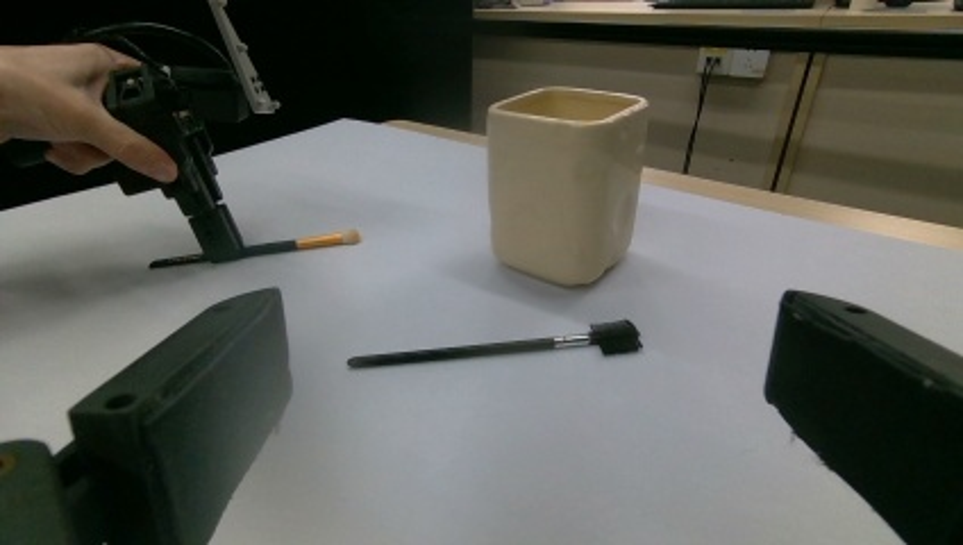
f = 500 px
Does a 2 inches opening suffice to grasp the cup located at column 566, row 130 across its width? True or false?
false
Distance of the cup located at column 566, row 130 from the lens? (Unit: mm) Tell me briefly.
The z-distance from the camera to the cup located at column 566, row 130 is 269 millimeters.
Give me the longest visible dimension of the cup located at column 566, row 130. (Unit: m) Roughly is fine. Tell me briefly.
In real life, the cup located at column 566, row 130 is about 0.14 meters long.
